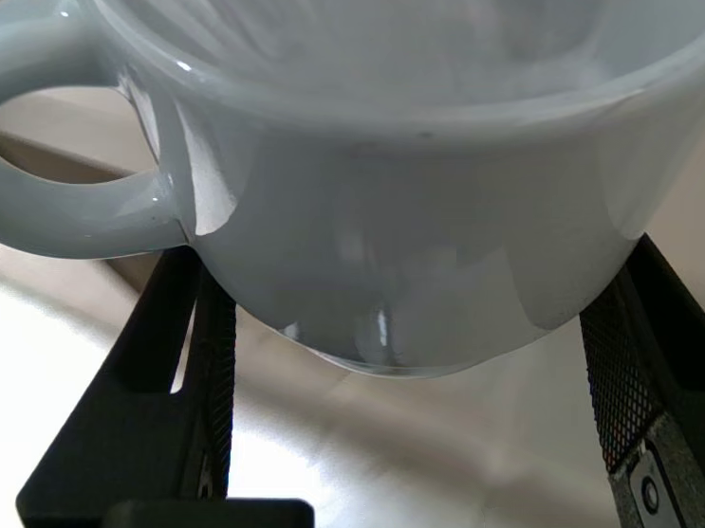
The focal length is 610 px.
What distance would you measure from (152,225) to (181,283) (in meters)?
0.012

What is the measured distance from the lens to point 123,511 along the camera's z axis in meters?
0.071

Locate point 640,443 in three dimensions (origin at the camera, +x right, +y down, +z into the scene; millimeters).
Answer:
(42, 26, 92)

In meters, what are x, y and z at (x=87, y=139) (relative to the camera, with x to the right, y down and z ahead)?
(-0.210, -0.098, 0.486)

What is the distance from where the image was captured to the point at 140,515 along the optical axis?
71mm

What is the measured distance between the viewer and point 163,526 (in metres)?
0.069

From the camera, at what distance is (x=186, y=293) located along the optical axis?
0.352 feet

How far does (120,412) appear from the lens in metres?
0.085

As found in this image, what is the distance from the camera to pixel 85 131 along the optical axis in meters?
0.483

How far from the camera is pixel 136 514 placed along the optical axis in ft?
0.233

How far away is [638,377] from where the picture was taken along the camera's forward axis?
92 millimetres

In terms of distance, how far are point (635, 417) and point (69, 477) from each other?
0.079m

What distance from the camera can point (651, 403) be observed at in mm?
88

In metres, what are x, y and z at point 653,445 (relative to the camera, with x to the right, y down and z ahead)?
(0.042, 0.025, 0.088)

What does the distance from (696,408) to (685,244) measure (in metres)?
0.271
